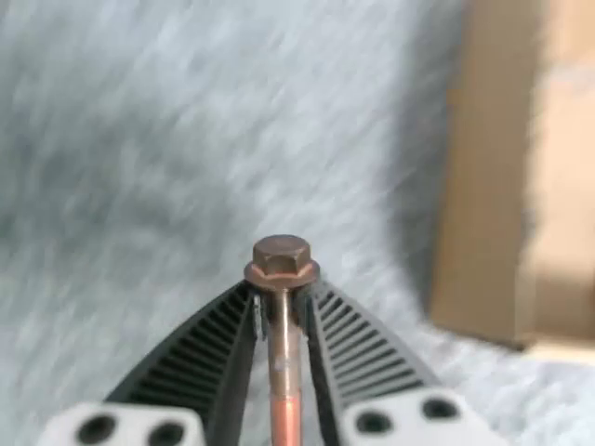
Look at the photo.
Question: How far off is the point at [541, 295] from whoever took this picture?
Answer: 0.199 meters.

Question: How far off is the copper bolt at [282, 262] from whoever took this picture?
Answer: 0.113 meters.

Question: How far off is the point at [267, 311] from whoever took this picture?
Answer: 0.117 meters.

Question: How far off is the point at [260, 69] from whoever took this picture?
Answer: 0.165 meters.

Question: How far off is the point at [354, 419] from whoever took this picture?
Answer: 0.072 meters.

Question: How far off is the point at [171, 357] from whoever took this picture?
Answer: 0.091 meters.

